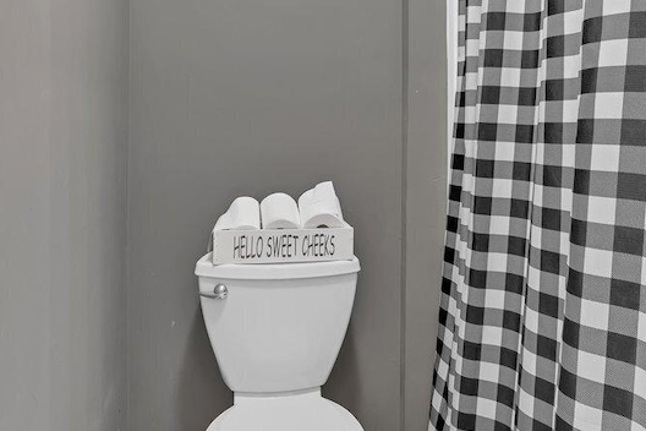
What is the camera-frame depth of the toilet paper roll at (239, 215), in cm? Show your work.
Edges: (214, 225), (260, 225)
Actual size across the line of sight ≈ 12.9 cm
Size in the image = 260 − 214 = 46 px
Focal length ≈ 580 px
Depth = focal length × actual size / size in the image = 580 × 12.9 / 46 = 162.7 cm
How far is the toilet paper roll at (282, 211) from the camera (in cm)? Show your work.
Edges: (259, 210), (298, 211)
Actual size across the line of sight ≈ 10.8 cm
Size in the image = √((298 − 259)² + (211 − 210)²) = 39 px
Depth = focal length × actual size / size in the image = 580 × 10.8 / 39 = 160.6 cm
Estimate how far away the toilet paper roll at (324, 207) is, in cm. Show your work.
Edges: (297, 205), (340, 205)
Actual size across the line of sight ≈ 12.2 cm
Size in the image = 340 − 297 = 43 px
Depth = focal length × actual size / size in the image = 580 × 12.2 / 43 = 164.6 cm
